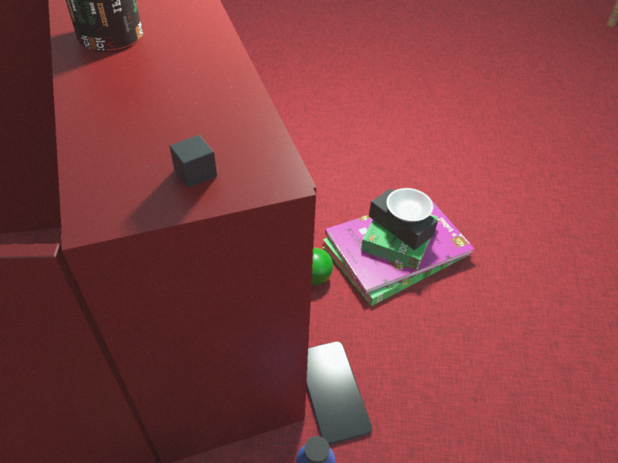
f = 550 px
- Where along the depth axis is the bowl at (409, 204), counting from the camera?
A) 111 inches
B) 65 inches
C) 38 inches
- C)
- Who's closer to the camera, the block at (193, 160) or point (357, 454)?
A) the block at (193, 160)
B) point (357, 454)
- A)
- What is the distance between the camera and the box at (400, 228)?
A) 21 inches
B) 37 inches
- B)
